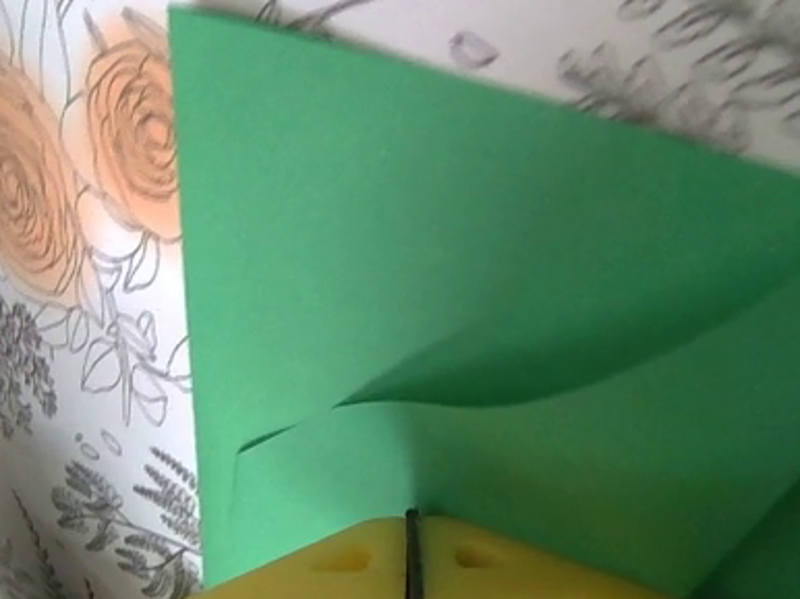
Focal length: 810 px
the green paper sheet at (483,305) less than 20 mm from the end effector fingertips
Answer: no
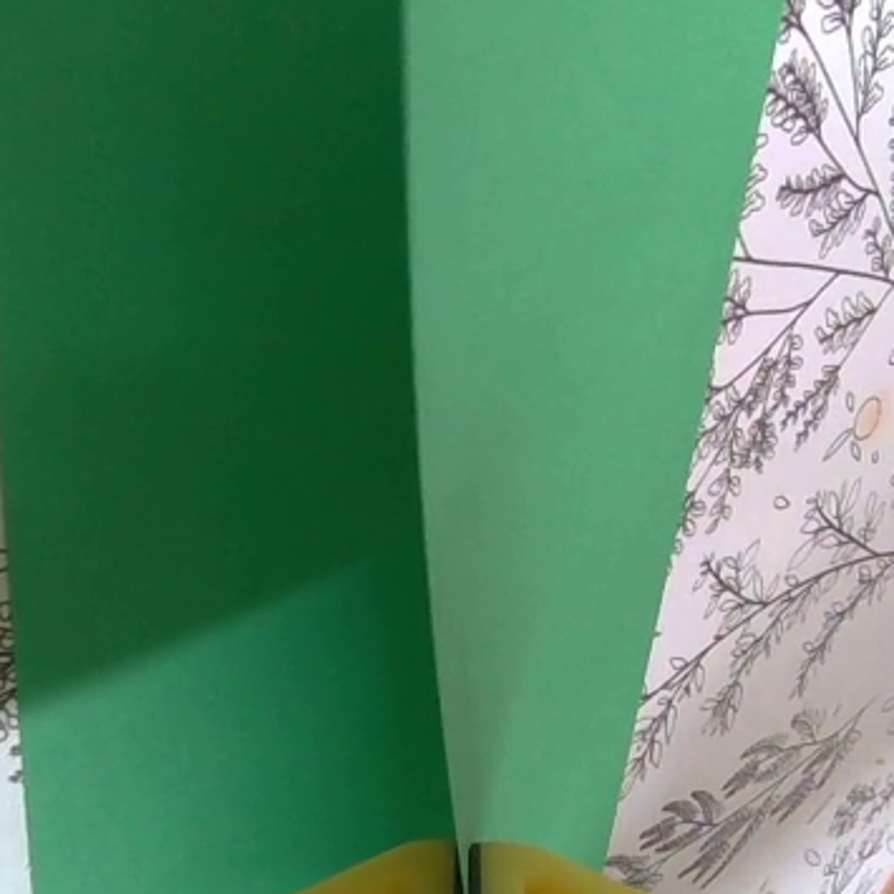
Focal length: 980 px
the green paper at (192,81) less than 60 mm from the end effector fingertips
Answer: no
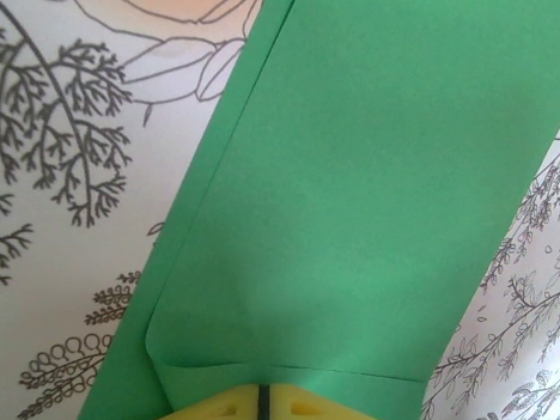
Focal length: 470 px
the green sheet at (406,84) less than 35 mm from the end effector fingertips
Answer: no
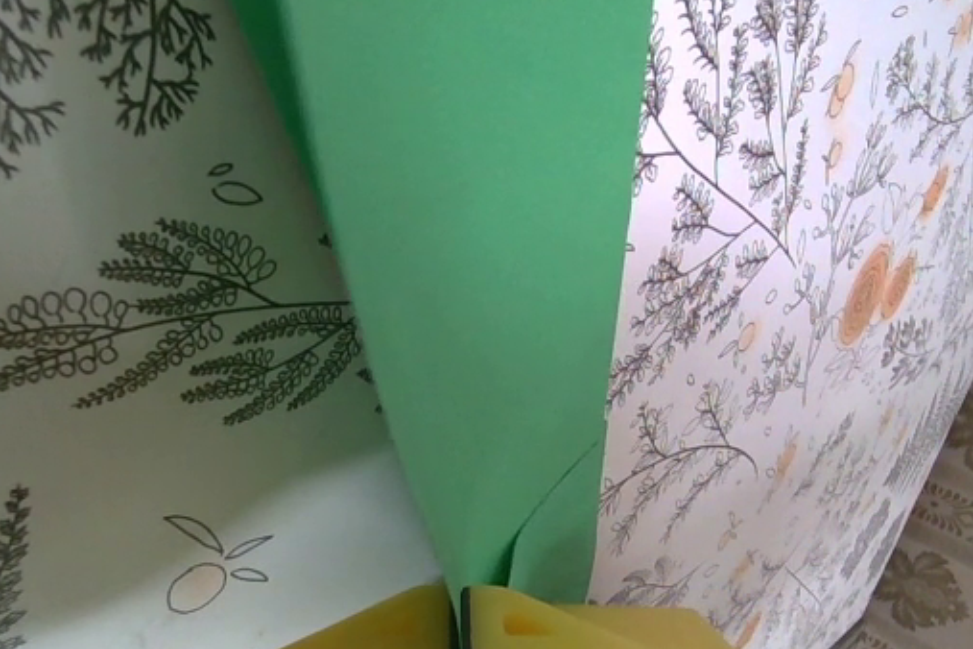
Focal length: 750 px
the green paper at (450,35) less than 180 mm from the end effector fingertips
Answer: yes
